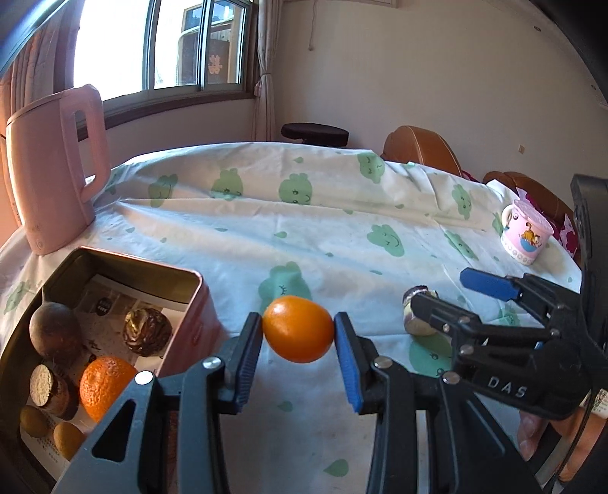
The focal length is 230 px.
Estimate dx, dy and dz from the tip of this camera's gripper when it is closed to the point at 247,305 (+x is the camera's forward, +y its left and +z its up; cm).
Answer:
(4.3, 3.8, 0.0)

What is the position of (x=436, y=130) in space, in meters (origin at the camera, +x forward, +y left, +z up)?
(1.782, -1.409, 1.321)

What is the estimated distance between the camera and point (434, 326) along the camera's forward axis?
0.126 meters

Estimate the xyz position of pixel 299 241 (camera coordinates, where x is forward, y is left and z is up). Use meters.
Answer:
(0.241, -0.002, 0.019)

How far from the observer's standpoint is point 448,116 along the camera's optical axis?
64.32 inches

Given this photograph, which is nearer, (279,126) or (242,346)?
(242,346)

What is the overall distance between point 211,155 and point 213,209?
0.317 ft

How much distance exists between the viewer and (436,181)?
1.060 feet

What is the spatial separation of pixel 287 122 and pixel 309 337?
2.544 metres

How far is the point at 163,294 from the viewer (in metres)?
0.160

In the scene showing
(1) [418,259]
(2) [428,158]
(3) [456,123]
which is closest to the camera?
(1) [418,259]

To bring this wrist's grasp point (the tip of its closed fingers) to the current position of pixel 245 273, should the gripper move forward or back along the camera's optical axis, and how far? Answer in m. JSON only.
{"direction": "forward", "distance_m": 0.068}

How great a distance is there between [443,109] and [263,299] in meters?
2.575

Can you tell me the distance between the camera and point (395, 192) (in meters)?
0.305

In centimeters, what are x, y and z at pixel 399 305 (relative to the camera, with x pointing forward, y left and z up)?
(18.3, -8.7, -3.9)

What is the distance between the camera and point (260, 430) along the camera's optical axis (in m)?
0.105

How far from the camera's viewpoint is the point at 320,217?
280 millimetres

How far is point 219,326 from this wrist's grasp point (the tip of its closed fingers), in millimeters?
63

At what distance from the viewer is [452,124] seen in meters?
1.669

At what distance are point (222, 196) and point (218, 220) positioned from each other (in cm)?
4.6

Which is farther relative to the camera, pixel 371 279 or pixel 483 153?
pixel 483 153

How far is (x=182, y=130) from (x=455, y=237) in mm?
1534

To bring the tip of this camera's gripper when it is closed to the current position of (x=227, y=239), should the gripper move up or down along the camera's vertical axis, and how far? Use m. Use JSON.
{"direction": "up", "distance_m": 0.055}

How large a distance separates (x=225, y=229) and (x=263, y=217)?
0.170 ft

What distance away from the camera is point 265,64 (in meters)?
1.543

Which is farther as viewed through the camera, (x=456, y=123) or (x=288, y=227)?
(x=456, y=123)

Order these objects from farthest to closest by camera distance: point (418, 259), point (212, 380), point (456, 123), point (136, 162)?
point (456, 123) → point (136, 162) → point (418, 259) → point (212, 380)
